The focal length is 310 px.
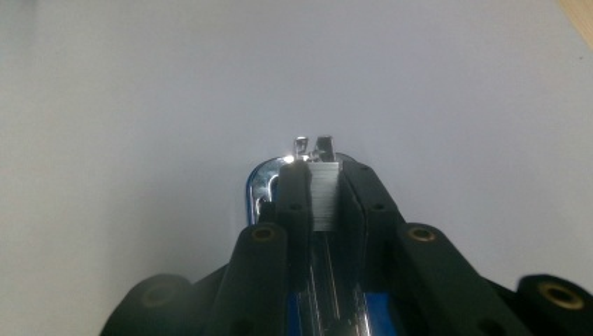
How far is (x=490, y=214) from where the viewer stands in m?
0.151

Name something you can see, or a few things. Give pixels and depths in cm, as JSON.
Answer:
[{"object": "silver magazine", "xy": [322, 192], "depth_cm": 9.9}]

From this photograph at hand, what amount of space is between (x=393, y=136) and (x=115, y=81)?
0.159 meters

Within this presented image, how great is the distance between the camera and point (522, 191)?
0.514 ft

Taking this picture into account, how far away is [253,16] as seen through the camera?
19.6 cm

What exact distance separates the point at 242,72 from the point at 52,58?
0.111 metres

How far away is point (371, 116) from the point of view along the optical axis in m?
0.170

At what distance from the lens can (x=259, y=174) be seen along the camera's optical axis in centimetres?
14.1

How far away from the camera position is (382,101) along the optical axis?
175 millimetres

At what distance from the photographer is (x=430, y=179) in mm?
157

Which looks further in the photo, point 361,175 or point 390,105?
point 390,105

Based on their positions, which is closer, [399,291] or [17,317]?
[399,291]

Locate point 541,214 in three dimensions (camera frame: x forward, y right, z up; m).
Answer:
(0.152, 0.124, -0.024)

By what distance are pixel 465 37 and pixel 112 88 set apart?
0.220m

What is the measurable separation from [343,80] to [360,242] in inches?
4.95

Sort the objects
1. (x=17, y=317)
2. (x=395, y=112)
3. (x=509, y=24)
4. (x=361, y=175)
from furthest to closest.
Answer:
1. (x=509, y=24)
2. (x=395, y=112)
3. (x=17, y=317)
4. (x=361, y=175)

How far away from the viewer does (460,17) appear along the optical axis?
20.6 cm

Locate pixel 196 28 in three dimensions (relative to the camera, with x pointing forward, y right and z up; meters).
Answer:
(0.190, -0.062, 0.087)
